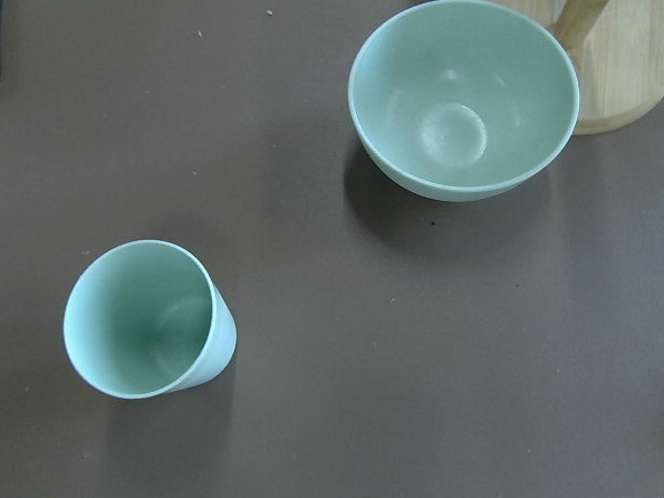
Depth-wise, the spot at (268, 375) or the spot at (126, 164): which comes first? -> spot at (268, 375)
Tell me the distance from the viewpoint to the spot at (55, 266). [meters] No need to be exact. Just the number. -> 0.35
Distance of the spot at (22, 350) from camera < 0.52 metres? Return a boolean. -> true
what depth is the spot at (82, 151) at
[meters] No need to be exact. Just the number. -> 0.38
